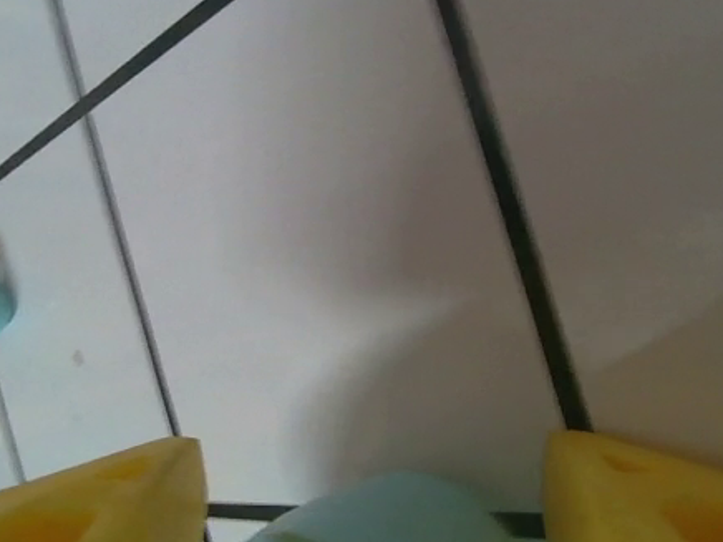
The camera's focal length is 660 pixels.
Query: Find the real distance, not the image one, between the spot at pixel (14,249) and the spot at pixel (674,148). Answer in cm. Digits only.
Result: 18.2
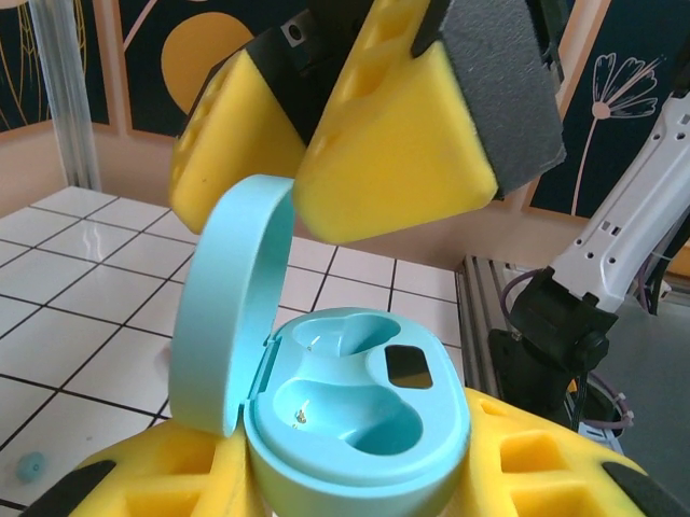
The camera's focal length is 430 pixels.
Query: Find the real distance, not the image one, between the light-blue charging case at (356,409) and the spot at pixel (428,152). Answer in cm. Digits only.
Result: 4.9
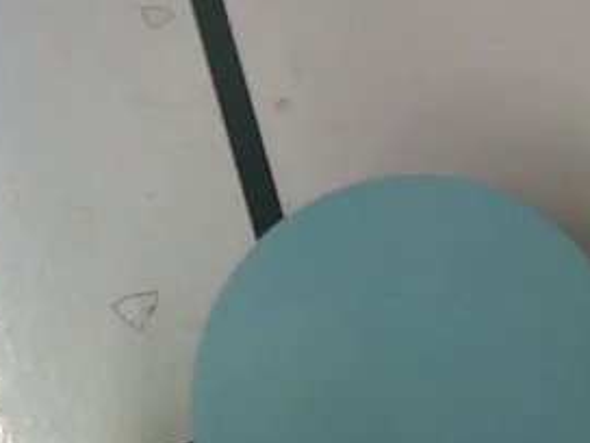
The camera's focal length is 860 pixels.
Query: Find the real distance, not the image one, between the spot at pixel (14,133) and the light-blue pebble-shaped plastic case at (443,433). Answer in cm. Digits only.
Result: 6.5
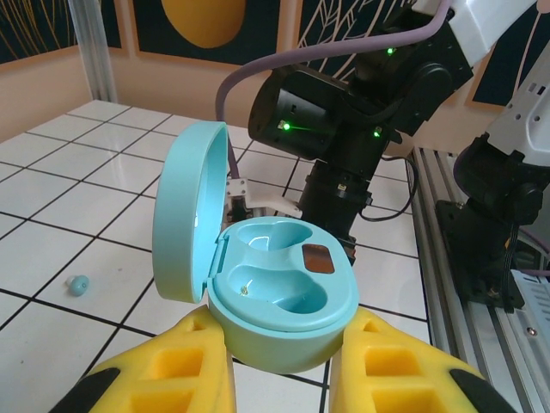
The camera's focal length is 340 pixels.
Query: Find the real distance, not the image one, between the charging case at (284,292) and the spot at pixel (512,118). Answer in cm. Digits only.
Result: 38.2
